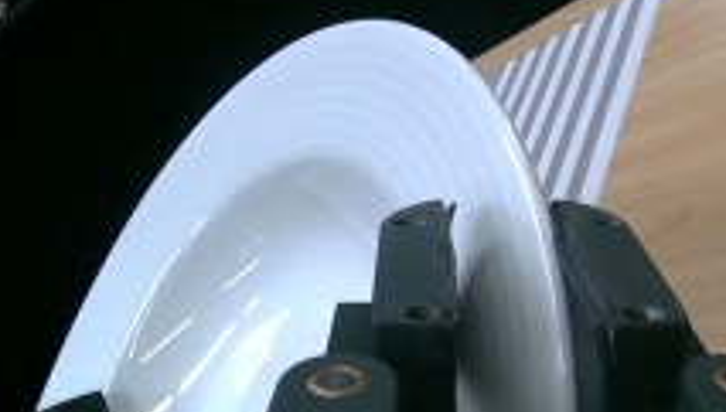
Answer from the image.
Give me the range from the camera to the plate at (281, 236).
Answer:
201 millimetres
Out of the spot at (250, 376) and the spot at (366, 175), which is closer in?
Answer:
the spot at (366, 175)
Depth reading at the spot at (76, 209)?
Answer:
1204 millimetres
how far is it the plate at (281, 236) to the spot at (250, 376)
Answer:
38 millimetres
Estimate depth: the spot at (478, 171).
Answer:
99 millimetres
